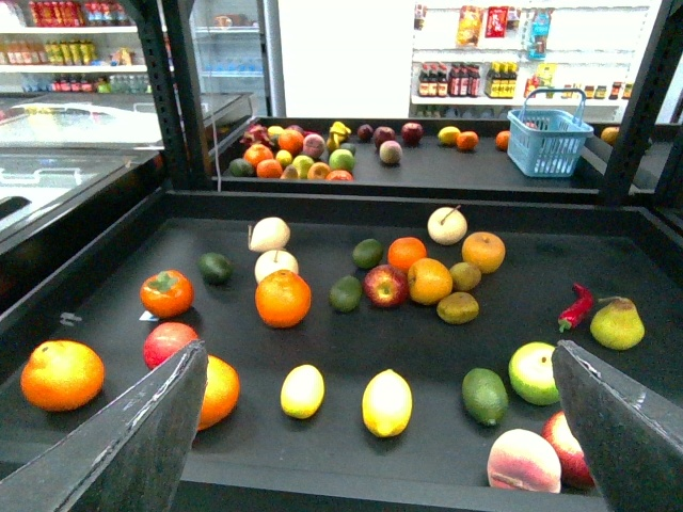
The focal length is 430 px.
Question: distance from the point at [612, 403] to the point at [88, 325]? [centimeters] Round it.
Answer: 83 cm

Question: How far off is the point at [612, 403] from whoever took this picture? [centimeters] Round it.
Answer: 8 cm

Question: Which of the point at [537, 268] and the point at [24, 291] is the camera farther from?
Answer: the point at [537, 268]

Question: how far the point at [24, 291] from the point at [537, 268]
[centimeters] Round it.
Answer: 98 cm

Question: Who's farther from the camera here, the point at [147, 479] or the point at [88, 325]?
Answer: the point at [88, 325]

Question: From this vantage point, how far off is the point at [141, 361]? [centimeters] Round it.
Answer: 67 cm

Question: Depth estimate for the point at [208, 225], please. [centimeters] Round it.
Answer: 108 cm

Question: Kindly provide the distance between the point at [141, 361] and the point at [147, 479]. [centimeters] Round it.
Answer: 67 cm

